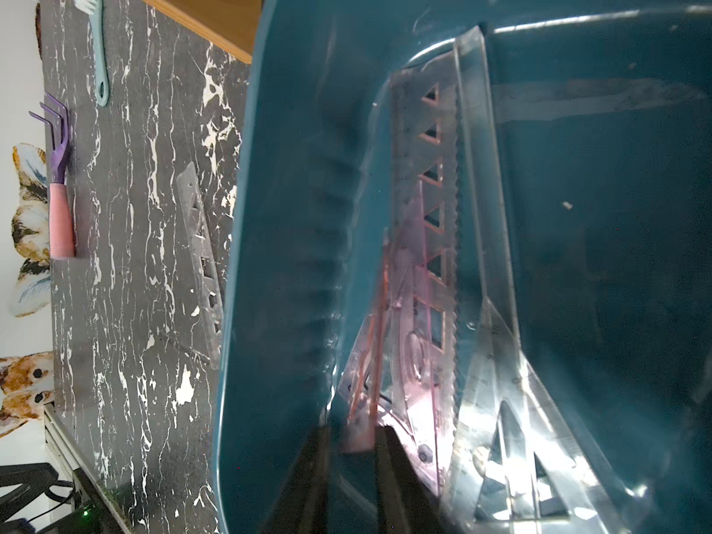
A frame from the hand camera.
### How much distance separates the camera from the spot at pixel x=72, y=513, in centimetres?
Maybe 40.9 cm.

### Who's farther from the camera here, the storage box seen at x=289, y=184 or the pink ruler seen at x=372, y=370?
The pink ruler, it's more distant.

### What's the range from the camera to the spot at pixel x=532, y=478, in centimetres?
That's 11.7 cm.

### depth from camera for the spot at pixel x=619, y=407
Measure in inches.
Depth: 4.1 in.

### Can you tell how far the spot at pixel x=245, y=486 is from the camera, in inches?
Somewhere near 5.4 in.

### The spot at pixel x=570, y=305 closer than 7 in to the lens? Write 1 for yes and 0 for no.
1

